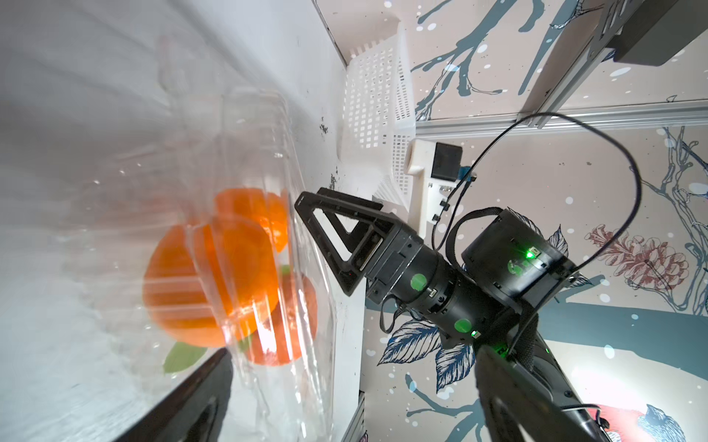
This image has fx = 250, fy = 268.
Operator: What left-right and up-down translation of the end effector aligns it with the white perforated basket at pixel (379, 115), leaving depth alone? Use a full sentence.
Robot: The planar move that aligns the end effector with the white perforated basket is 4.5 cm to the right and 4.1 cm up.
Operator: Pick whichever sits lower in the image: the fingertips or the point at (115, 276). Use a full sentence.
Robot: In the image, the fingertips appear lower than the point at (115, 276).
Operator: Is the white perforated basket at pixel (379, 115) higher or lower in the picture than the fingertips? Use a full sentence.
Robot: The white perforated basket at pixel (379, 115) is higher in the picture.
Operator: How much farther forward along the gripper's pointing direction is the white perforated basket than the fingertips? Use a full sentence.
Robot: The approach depth from the fingertips to the white perforated basket is about 37.1 cm.
